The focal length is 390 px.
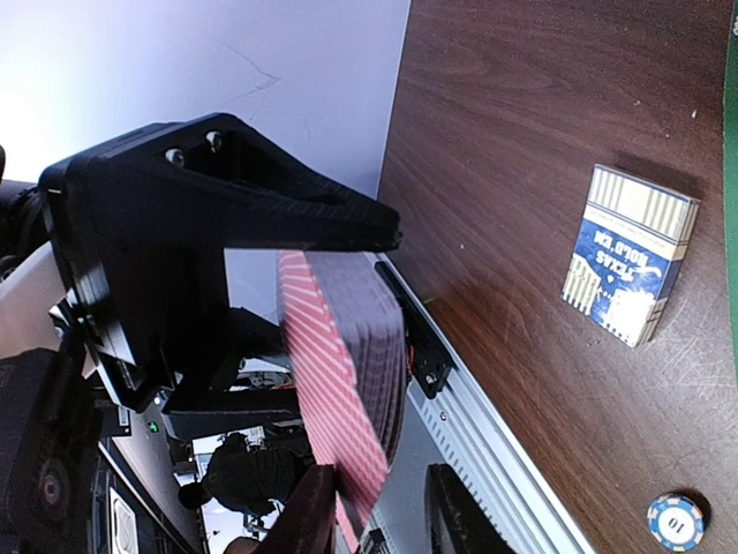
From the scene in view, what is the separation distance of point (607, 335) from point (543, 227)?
0.306 feet

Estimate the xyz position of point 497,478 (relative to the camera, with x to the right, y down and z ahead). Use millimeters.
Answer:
(122, 202, 340)

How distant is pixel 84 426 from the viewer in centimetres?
7.7

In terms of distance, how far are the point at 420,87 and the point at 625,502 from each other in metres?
0.443

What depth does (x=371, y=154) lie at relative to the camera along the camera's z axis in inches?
22.44

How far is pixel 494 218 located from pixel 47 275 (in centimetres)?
31.4

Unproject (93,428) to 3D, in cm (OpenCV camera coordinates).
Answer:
(-7.7, 4.2, 8.2)

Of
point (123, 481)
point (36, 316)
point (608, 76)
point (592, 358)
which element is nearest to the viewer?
point (36, 316)

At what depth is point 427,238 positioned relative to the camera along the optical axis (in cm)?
43.5

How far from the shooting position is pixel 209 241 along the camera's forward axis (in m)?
0.091

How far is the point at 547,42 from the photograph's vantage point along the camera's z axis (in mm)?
236

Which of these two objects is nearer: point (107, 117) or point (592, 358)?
point (592, 358)

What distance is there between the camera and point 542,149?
0.863 ft

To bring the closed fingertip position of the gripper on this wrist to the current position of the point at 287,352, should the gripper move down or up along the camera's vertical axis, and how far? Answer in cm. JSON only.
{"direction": "up", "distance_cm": 2.4}

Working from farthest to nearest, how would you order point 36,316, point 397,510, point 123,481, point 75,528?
point 123,481
point 397,510
point 36,316
point 75,528

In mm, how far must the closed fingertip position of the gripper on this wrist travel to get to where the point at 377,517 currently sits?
726

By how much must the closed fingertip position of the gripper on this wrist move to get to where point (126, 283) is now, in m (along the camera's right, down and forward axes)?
(-0.074, -0.052, 0.007)

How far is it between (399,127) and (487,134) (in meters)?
0.171

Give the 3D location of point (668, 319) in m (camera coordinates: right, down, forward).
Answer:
(0.171, 0.026, 0.183)

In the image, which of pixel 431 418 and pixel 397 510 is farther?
pixel 397 510

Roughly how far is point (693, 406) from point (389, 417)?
204 millimetres

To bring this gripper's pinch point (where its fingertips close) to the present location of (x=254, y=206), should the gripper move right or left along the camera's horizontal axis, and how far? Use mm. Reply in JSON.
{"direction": "left", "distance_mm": 30}

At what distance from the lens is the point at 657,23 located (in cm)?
15.3

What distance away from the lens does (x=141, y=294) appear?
0.350 ft

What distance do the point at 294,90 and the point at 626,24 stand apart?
409 mm

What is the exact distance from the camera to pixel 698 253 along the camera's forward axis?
0.530ft
